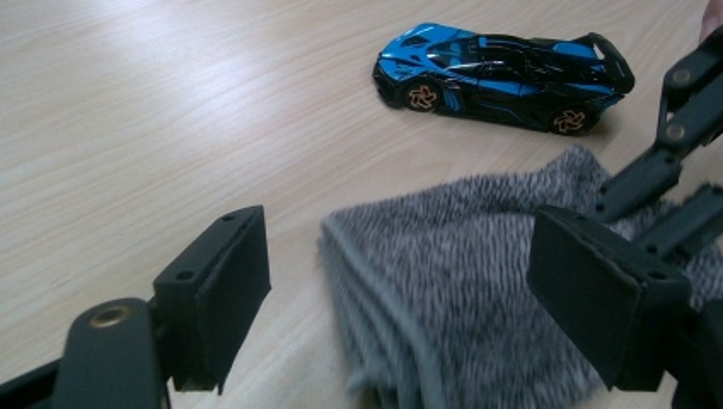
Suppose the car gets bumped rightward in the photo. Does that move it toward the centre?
no
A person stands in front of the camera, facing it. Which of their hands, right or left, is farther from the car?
right
